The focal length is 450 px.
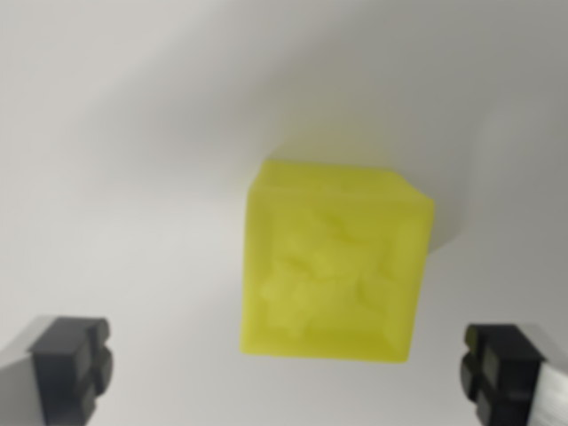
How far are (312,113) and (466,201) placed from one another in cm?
7.4

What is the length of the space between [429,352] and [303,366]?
0.194 feet

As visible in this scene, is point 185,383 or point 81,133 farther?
point 185,383

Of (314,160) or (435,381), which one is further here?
(435,381)

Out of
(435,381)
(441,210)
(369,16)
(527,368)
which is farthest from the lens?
(435,381)

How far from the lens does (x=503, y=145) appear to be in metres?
0.182

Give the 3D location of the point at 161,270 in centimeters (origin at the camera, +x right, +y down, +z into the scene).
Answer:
(-5.7, 2.4, 19.7)

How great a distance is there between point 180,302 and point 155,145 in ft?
0.230

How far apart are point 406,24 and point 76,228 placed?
15.6cm

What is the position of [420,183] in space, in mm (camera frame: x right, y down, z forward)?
(53, -13, 186)

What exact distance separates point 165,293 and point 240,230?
4.5 cm

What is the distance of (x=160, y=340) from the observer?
0.679 feet

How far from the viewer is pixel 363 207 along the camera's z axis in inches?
5.29

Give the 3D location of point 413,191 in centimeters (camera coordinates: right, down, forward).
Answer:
(4.1, -0.8, 15.1)

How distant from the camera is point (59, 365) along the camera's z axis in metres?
0.089

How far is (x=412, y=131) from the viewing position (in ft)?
0.591

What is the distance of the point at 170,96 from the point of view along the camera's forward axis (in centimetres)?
17.7

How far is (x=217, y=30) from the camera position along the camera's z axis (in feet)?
0.557

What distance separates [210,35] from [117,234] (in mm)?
90

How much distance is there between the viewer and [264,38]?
0.560ft

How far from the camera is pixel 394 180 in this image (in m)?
0.166

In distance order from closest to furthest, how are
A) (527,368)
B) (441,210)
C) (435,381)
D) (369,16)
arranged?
(527,368) → (369,16) → (441,210) → (435,381)

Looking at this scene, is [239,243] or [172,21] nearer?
[172,21]
